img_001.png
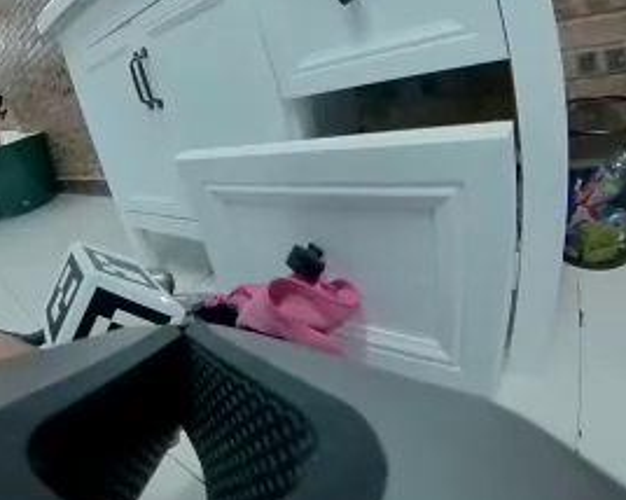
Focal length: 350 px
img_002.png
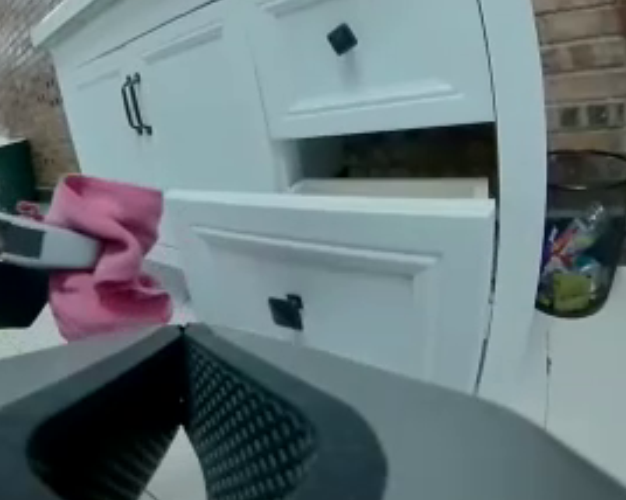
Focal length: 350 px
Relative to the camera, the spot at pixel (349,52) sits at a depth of 39.4cm.
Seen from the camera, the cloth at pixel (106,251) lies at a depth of 21.5cm.
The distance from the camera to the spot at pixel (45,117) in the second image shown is 164.3cm.
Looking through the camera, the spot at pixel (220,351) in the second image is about 9.6cm away.
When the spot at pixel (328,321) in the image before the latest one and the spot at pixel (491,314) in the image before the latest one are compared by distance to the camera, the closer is the spot at pixel (491,314) in the image before the latest one.
